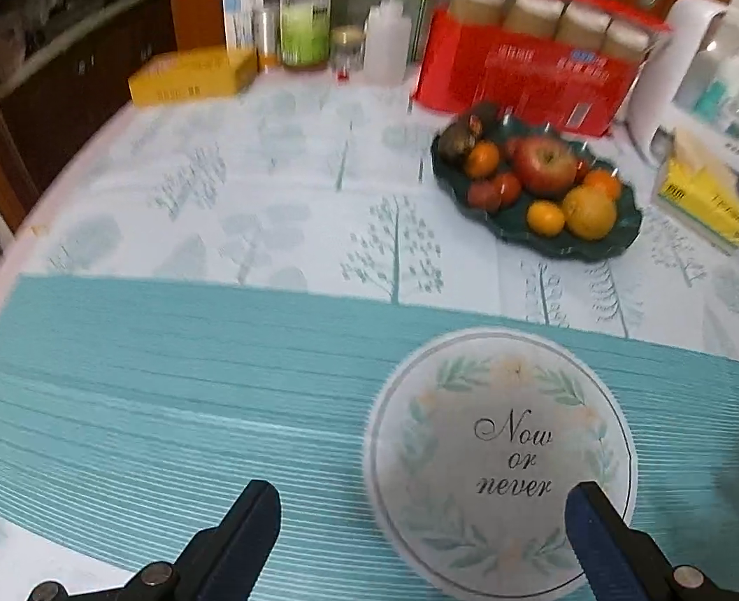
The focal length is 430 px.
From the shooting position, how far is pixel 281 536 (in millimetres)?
230

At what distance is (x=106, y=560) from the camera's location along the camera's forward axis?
0.685 feet

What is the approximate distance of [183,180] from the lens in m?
0.430

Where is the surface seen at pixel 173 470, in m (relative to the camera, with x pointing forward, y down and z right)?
(0.251, 0.107, -0.134)

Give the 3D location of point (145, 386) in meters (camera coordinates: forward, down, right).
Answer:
(0.287, 0.057, -0.169)

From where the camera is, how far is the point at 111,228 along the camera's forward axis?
1.276 feet

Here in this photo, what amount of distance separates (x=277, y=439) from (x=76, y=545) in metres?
0.173

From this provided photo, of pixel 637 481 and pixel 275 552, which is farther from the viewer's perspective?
pixel 637 481

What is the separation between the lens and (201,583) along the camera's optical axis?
0.215 feet

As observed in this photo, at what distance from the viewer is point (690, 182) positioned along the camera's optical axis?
41.8cm

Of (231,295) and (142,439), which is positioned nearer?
(142,439)

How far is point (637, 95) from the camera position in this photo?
51.7 cm

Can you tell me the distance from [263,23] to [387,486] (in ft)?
2.113

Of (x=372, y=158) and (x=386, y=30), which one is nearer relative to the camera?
(x=372, y=158)

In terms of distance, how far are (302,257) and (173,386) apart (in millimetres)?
149

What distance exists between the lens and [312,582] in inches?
8.42

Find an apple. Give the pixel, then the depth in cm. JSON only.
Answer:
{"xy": [545, 164], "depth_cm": 38.5}

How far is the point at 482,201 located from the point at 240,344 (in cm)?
24.2

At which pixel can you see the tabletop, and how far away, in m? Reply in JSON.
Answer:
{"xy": [154, 235], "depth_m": 0.380}

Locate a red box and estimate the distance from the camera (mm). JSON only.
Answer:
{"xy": [525, 74], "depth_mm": 458}
